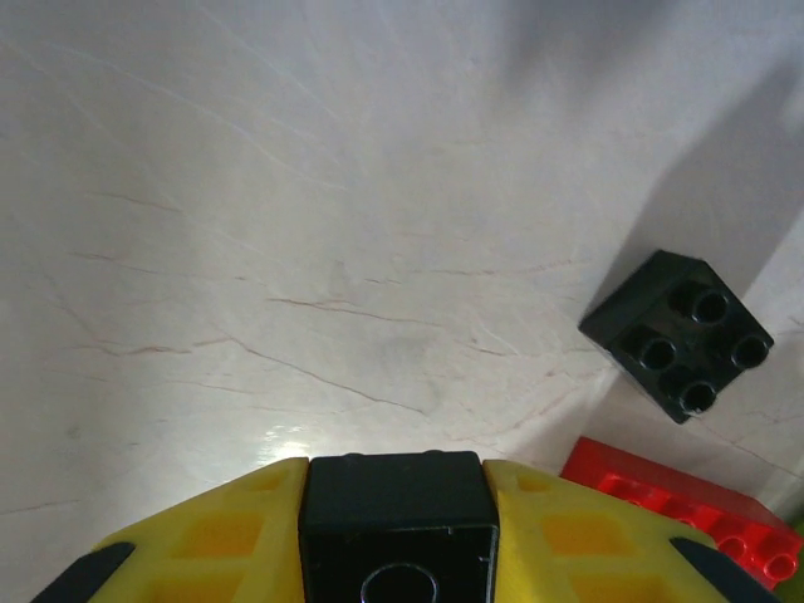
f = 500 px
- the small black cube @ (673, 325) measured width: 3.6 cm.
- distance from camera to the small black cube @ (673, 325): 12.0 cm.
